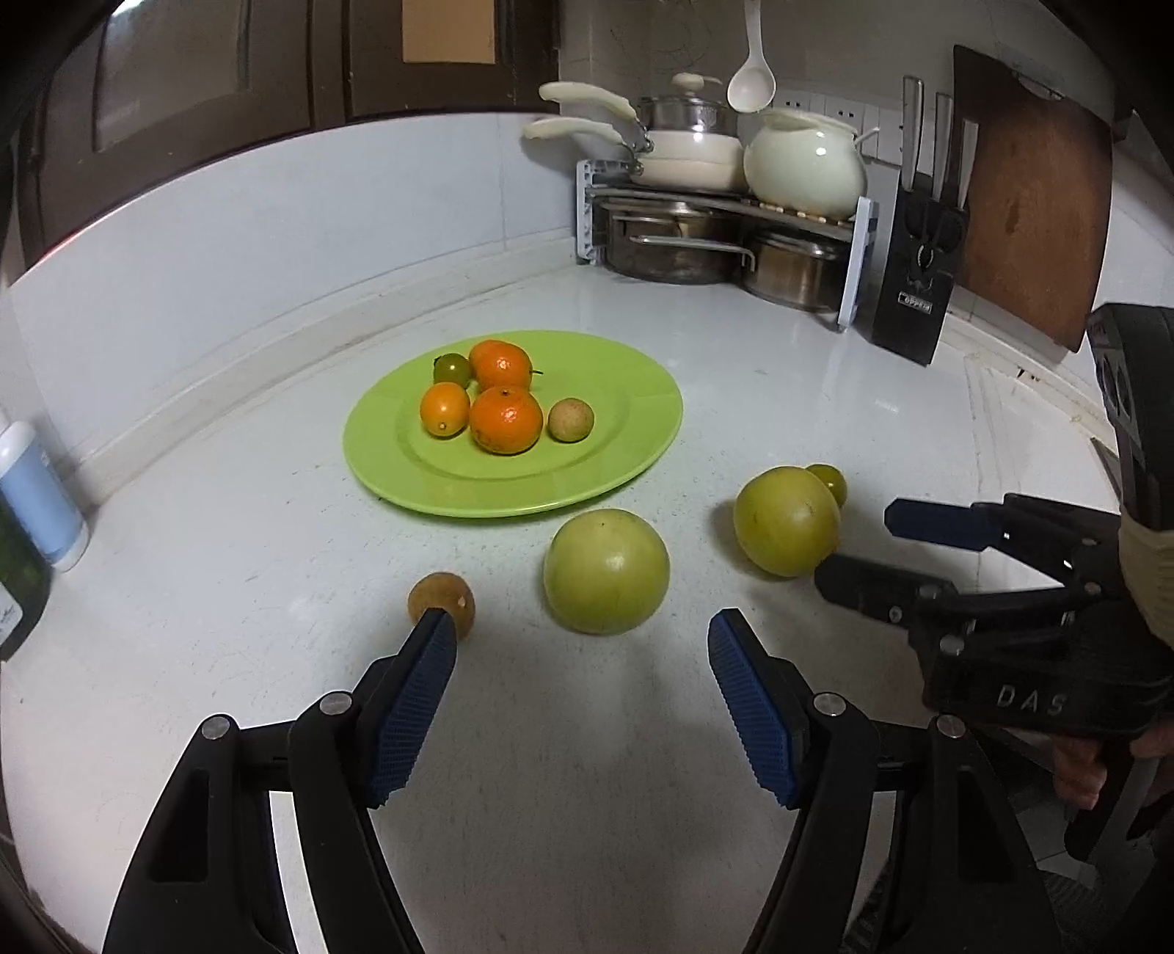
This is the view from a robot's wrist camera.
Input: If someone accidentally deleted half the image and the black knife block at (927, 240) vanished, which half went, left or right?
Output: Right
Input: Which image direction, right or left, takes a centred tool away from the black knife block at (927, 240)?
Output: Left
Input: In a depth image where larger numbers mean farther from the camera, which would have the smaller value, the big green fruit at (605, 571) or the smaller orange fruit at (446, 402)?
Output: The big green fruit
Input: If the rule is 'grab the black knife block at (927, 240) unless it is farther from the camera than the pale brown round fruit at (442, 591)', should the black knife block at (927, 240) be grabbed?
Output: No
